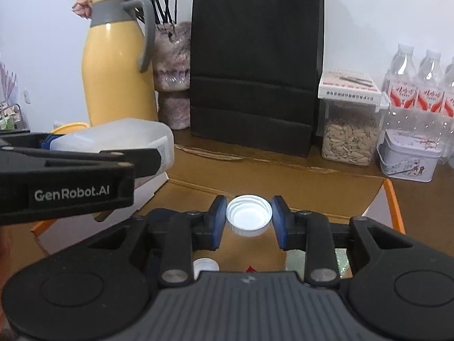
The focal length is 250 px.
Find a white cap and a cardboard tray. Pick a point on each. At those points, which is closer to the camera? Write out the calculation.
White cap: pixel (249, 215), depth ~ 12.8 cm
Cardboard tray: pixel (319, 191), depth ~ 30.7 cm
Depths: 12.8 < 30.7
Answer: white cap
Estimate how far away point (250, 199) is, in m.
0.133
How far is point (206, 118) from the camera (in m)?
0.520
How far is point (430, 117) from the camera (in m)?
0.408
